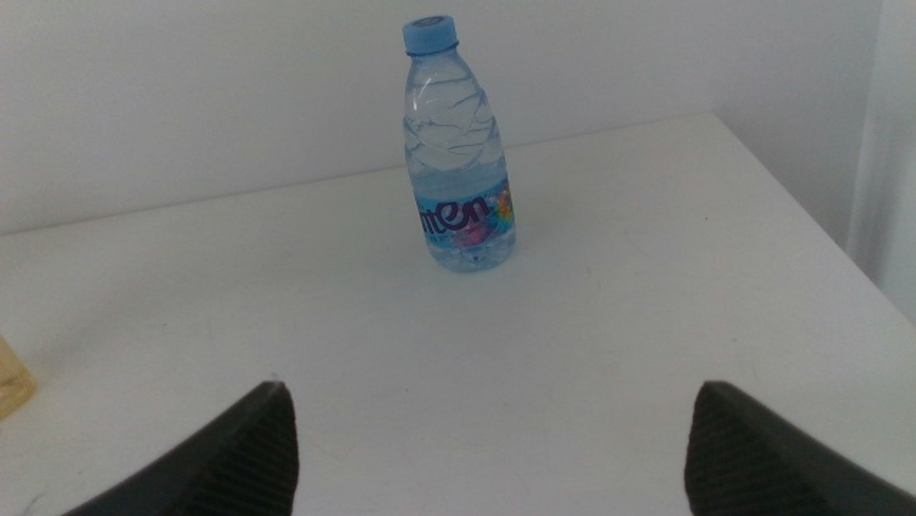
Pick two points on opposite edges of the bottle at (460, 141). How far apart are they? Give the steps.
Real size ≈ 6.2 cm
Endpoints: (406, 154), (498, 133)
Apparent size = √((498 − 406)² + (154 − 133)²) = 94 px
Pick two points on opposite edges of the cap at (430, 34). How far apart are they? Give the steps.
Real size ≈ 3.1 cm
Endpoints: (404, 40), (454, 30)
Apparent size = √((454 − 404)² + (40 − 30)²) = 51 px
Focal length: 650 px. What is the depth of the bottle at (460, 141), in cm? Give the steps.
Depth = focal length × real size ÷ apparent size = 650 × 6.2 ÷ 94 = 42.9 cm
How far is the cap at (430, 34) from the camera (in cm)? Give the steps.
Depth = focal length × real size ÷ apparent size = 650 × 3.1 ÷ 51 = 39.5 cm
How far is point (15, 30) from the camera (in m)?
0.577
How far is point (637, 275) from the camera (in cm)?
42.5
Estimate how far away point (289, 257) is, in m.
0.528
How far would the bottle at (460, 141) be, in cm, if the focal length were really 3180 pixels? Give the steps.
Depth = focal length × real size ÷ apparent size = 3180 × 6.2 ÷ 94 = 209.7 cm
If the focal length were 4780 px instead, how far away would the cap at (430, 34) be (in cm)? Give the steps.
Depth = focal length × real size ÷ apparent size = 4780 × 3.1 ÷ 51 = 290.5 cm
